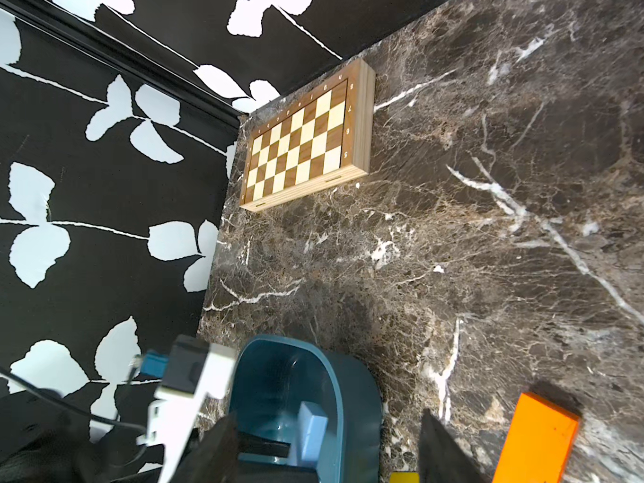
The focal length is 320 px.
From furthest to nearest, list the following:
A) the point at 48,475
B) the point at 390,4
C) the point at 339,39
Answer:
1. the point at 339,39
2. the point at 390,4
3. the point at 48,475

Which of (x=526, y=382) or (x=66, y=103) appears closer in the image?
(x=526, y=382)

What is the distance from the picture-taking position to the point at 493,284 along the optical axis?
23.1cm

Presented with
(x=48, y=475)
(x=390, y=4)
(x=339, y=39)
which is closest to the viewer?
(x=48, y=475)

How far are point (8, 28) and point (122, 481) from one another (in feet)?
1.984

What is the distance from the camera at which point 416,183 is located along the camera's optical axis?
300 mm

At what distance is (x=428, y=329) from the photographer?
0.259 meters

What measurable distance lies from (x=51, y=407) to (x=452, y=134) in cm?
34.9

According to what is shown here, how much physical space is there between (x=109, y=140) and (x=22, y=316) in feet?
0.942

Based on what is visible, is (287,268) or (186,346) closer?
(186,346)

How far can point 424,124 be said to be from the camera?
0.307m

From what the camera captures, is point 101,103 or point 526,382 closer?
point 526,382

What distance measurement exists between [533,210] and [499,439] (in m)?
0.146

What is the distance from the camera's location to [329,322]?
0.344 metres

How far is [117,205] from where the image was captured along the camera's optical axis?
0.557 m

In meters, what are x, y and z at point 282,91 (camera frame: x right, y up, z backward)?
(-0.070, 0.251, -0.573)

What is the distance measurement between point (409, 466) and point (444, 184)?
0.711ft

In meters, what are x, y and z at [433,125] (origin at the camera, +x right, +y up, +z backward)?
(0.105, 0.102, -0.300)

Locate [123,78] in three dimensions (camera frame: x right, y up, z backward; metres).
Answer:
(-0.348, 0.267, -0.563)

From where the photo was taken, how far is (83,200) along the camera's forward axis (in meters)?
0.527

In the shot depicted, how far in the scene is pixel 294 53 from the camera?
0.479 meters

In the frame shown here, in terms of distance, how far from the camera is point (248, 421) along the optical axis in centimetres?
34.3

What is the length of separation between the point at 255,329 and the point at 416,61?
36.8 cm
